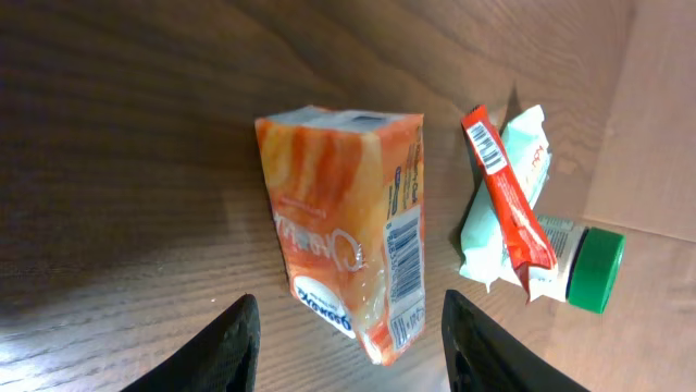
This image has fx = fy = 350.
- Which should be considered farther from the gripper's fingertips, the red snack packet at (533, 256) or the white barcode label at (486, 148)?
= red snack packet
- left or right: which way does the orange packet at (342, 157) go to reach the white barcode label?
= right
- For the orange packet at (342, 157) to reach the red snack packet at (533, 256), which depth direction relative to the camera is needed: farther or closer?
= farther
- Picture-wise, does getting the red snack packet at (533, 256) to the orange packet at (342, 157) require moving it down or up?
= up
